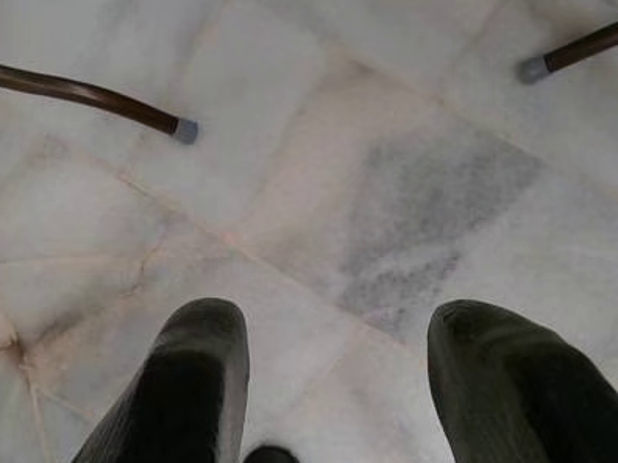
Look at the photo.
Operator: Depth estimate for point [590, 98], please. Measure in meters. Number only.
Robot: 0.730
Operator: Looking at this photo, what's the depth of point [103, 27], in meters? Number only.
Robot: 0.754
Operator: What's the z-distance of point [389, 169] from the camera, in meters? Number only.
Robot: 0.707
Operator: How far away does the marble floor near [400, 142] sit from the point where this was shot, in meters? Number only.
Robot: 0.715
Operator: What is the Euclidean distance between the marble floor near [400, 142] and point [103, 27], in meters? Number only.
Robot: 0.379
